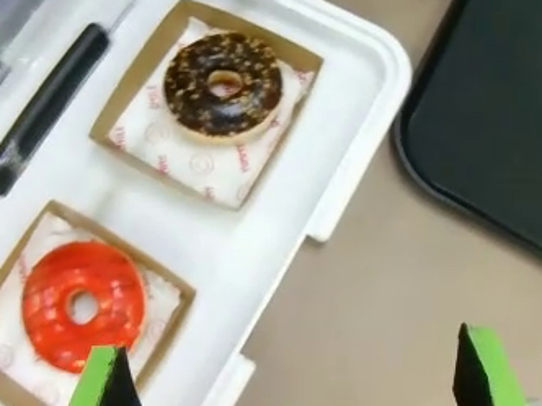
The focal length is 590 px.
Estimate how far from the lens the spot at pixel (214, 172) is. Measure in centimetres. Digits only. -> 44.8
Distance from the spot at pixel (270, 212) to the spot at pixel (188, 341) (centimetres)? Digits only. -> 11.3
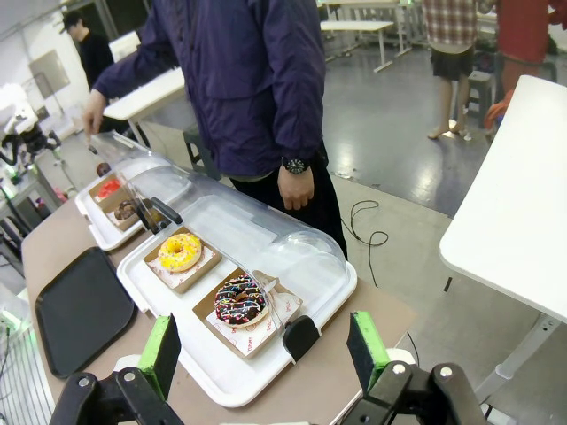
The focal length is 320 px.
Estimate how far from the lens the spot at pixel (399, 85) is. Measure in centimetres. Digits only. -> 328.1
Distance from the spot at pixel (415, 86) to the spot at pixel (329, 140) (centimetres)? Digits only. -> 142.6
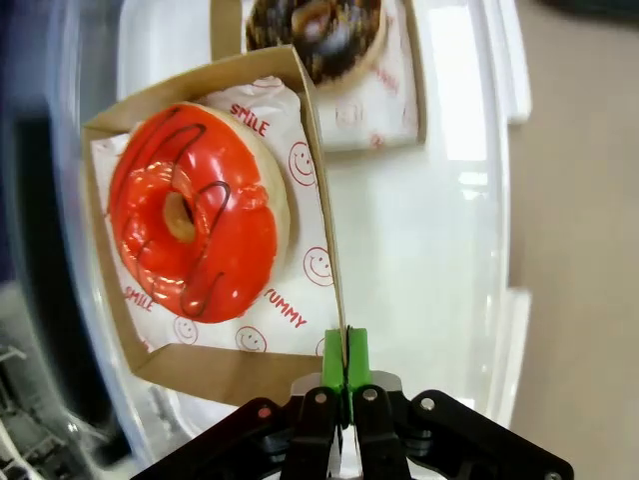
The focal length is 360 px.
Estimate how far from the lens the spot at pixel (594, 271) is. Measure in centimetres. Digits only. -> 19.6
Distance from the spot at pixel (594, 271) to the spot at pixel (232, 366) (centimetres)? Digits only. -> 23.6
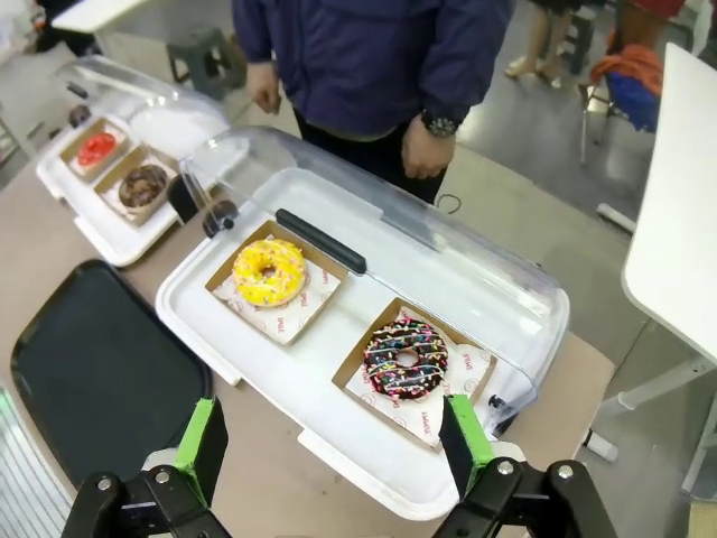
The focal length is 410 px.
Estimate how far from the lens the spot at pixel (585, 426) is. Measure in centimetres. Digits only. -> 42.4
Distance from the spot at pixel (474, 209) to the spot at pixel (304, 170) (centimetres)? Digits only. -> 134.3
